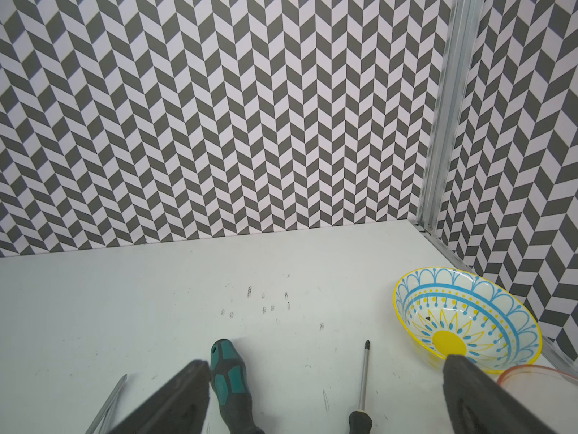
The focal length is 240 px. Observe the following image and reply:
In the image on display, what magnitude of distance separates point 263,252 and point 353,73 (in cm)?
32.5

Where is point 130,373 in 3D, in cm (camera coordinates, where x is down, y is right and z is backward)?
(14.7, -15.8, -25.2)

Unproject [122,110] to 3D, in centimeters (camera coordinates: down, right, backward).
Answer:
(-15.9, -26.5, -42.0)

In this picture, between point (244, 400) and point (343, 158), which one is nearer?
point (244, 400)

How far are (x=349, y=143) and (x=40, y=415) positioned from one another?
0.499m

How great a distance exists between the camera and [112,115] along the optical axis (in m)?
0.422

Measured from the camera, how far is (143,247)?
46.6 centimetres

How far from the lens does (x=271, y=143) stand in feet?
1.478

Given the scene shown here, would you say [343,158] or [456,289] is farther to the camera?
[343,158]

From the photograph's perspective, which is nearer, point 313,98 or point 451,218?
point 313,98

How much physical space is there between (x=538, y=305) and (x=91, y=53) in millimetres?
708

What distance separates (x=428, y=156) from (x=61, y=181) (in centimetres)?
68.0

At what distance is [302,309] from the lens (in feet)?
0.992

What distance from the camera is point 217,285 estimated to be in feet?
1.169

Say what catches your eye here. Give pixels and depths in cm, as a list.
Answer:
- patterned bowl [467, 323]: 24.2 cm
- black-handled screwdriver [363, 375]: 21.9 cm

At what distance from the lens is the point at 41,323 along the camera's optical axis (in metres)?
0.325

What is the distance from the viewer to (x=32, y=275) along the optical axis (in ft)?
1.376

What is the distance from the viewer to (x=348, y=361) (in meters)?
0.237
